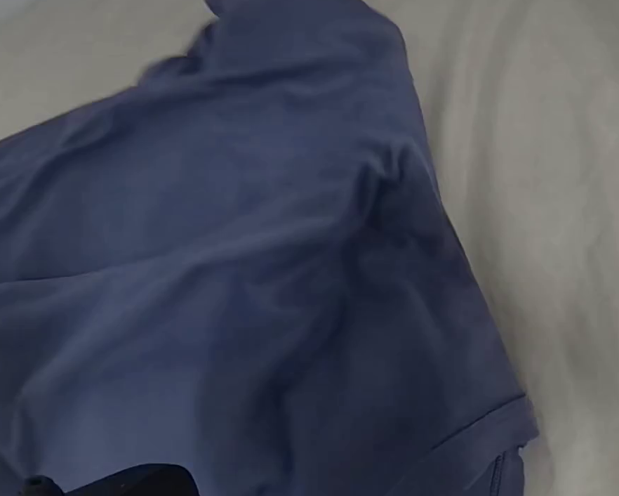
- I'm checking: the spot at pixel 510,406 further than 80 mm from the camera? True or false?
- True.
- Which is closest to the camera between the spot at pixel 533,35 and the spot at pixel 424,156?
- The spot at pixel 424,156.
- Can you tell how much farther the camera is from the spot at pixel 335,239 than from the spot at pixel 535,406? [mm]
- 55 mm.
